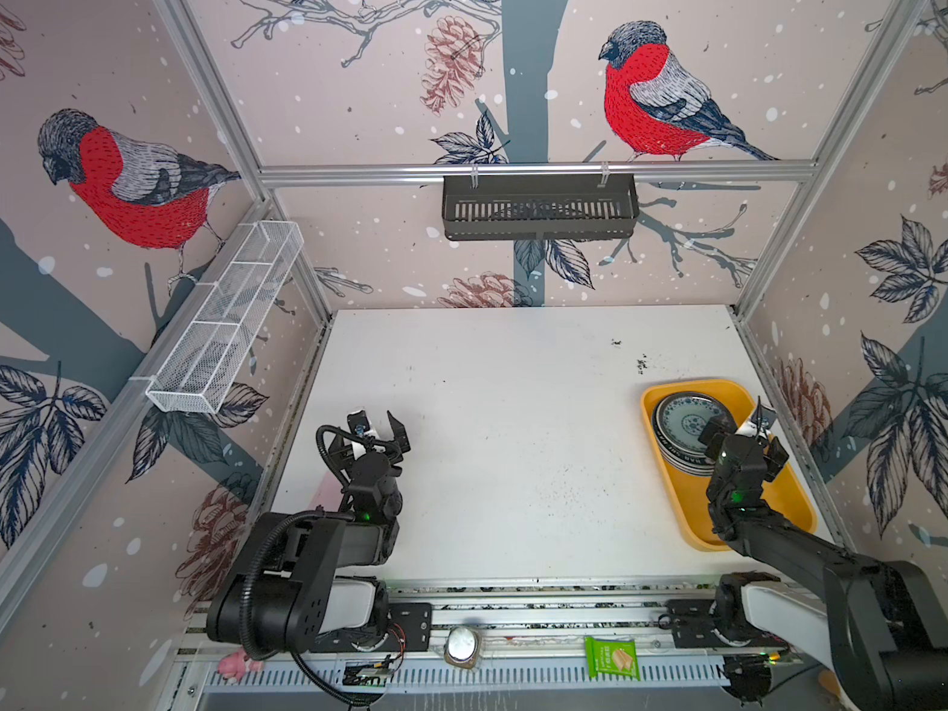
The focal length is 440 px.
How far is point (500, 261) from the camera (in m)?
1.159
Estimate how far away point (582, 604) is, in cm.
78.0
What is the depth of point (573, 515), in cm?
86.9
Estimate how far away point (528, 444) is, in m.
0.972
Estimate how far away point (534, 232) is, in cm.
90.7
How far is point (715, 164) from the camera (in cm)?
94.1
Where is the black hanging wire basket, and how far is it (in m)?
(476, 208), 0.955 m
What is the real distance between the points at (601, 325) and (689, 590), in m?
0.646
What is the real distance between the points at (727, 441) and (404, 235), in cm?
83.6
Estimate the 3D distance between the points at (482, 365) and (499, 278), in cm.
25.8
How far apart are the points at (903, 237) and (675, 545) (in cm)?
66.6
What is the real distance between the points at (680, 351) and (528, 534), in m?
0.605
